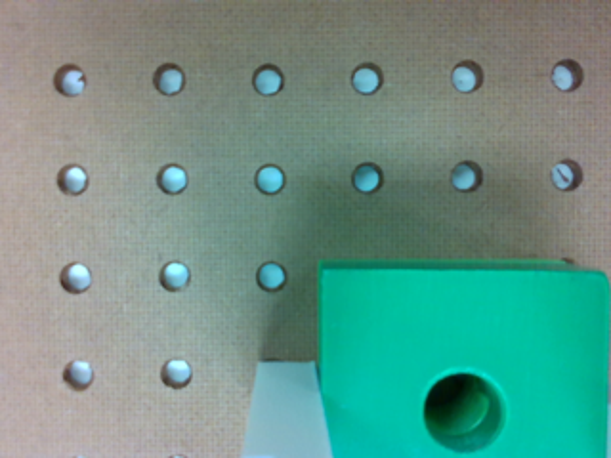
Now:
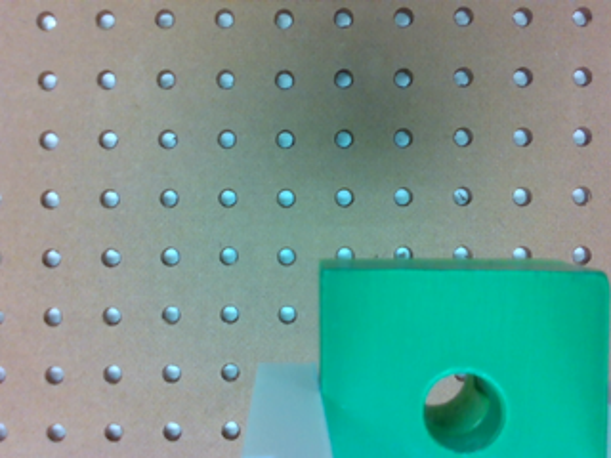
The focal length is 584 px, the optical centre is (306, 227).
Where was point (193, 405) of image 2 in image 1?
out of view
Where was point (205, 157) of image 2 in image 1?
[133, 110]
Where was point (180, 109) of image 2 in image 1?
[90, 29]
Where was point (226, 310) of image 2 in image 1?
[171, 366]
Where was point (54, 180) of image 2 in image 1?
out of view
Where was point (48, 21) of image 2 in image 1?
out of view
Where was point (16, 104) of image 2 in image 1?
out of view
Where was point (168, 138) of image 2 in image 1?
[72, 79]
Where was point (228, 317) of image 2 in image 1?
[174, 378]
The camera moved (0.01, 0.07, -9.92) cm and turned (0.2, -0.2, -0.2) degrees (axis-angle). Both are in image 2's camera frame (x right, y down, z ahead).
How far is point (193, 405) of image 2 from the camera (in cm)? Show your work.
In image 1: out of view, so can't triangulate
Estimated depth ≈ 25.1 cm
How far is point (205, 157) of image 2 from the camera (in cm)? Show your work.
In image 1: (133, 110)
Lens distortion: small
With the camera's turn undone = (133, 110) rotated by (-0.2, 0.2, 0.2) degrees = (136, 112)
Disparity in x = 136 - 205 = -69 px
Pixels from centre = 136 - 306 = -170 px
Depth = (focal length * move right - pixels from centre * move ahead) / disparity = (584 * 0.01 - (-170) * (-9.92)) / (-69) = (5.84 - 1686.4) / (-69) = -1680.56 / (-69) = 24.4 cm
